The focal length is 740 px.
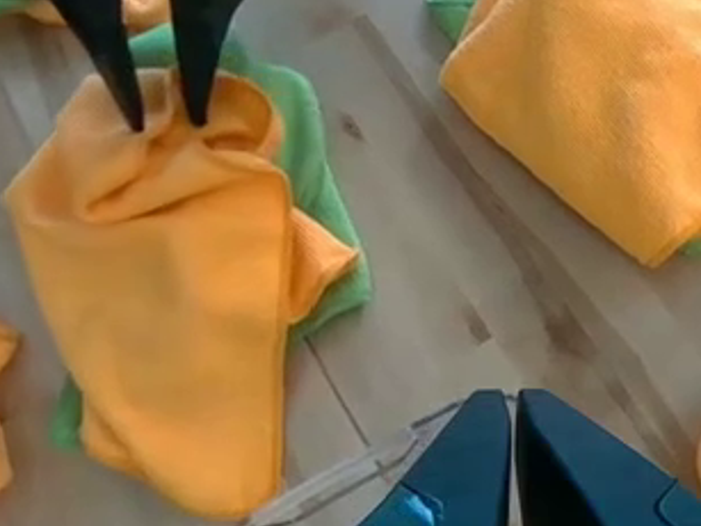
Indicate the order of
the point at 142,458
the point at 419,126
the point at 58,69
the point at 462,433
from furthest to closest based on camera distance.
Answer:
the point at 58,69 > the point at 419,126 > the point at 142,458 > the point at 462,433

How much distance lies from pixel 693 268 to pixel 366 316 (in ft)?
0.599

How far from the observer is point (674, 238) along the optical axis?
13.59 inches

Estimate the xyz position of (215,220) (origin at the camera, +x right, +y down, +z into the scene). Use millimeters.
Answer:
(-65, -20, 386)

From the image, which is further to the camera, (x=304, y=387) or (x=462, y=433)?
(x=304, y=387)

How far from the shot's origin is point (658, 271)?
393mm

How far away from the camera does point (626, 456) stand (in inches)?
3.05

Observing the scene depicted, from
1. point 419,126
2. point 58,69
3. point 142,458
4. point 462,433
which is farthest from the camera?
point 58,69

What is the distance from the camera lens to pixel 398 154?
44.5 centimetres

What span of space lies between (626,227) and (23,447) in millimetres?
336

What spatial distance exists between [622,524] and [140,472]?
0.353m

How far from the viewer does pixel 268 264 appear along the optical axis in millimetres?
383

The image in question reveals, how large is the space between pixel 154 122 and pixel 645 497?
0.353 metres

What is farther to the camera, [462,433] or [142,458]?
[142,458]

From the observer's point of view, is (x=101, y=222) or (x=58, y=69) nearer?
(x=101, y=222)

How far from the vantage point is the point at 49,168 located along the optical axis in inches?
15.87

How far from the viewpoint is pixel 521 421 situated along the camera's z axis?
0.302ft

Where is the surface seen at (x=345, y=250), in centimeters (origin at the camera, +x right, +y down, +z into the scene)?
(-0.1, -0.6, 40.0)

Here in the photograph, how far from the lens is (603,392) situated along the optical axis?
0.375m

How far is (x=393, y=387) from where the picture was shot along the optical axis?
394 mm

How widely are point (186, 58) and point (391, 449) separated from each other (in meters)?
0.220

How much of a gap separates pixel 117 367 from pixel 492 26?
264 millimetres

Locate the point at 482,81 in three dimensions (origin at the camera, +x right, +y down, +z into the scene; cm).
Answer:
(7.3, -9.9, 40.8)
